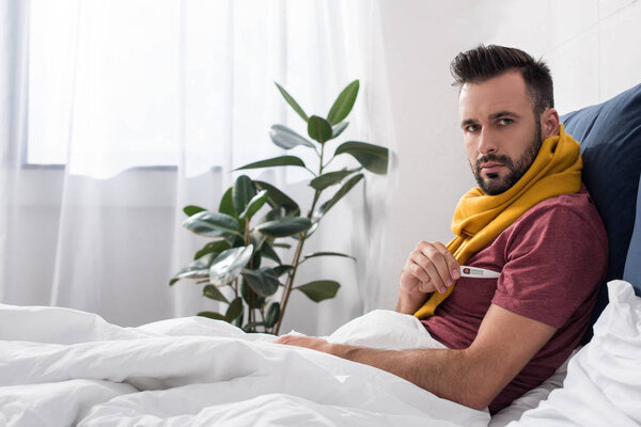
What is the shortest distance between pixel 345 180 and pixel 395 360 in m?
1.42

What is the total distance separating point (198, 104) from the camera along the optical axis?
2.48 m

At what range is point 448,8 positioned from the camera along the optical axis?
6.84ft

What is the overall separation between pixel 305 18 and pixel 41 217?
1.37 metres

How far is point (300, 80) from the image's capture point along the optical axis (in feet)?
8.27

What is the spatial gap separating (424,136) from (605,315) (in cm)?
131

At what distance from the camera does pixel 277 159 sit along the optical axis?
84.4 inches

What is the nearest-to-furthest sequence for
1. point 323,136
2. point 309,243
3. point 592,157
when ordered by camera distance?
point 592,157, point 323,136, point 309,243

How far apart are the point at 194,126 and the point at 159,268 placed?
2.02ft

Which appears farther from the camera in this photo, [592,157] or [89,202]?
[89,202]

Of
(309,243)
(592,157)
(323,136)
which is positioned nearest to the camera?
(592,157)

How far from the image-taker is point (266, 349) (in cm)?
88

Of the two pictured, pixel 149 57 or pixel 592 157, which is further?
pixel 149 57

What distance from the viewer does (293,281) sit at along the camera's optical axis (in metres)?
2.41

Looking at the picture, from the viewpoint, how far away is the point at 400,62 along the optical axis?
211 centimetres

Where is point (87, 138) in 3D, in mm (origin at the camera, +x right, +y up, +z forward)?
(-950, 307, 2422)

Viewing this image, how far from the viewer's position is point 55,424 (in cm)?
66

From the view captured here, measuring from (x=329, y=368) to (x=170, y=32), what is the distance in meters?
1.94

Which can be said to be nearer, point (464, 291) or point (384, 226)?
point (464, 291)

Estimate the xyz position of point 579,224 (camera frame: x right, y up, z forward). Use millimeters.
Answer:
(436, -19, 1001)

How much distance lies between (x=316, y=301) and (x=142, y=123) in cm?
104

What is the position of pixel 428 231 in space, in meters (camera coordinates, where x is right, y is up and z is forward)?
(0.38, -0.06, 2.06)

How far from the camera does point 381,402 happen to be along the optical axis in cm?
81
